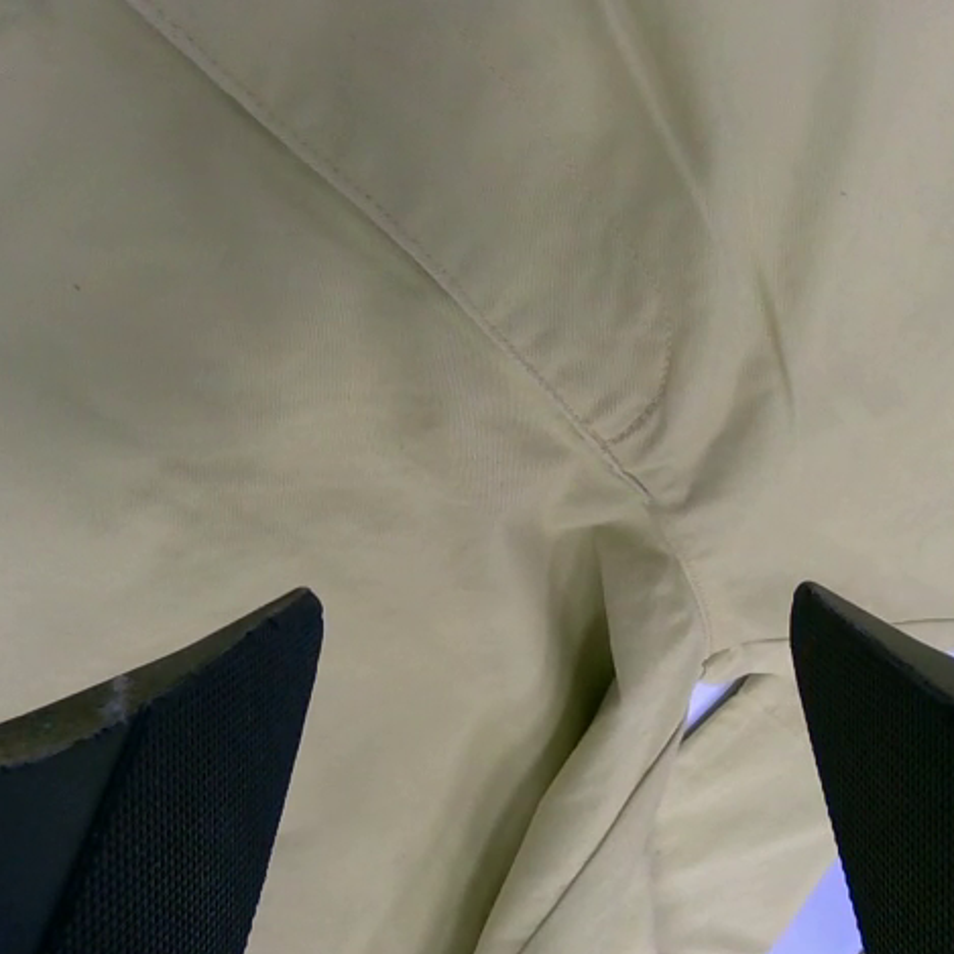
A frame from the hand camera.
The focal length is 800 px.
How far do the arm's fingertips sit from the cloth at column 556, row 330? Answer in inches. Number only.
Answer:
2.9
